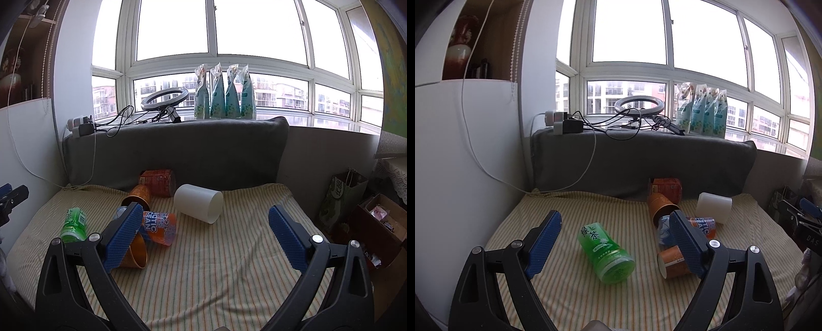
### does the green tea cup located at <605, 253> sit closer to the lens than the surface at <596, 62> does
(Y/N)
Y

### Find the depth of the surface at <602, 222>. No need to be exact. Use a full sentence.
The surface at <602, 222> appears at a camera distance of 378 mm.

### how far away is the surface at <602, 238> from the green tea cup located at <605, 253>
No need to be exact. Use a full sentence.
A string stretched from the green tea cup located at <605, 253> to the surface at <602, 238> would measure 39 mm.

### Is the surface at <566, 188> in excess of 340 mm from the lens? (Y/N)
Y

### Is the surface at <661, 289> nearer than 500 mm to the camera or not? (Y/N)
Y

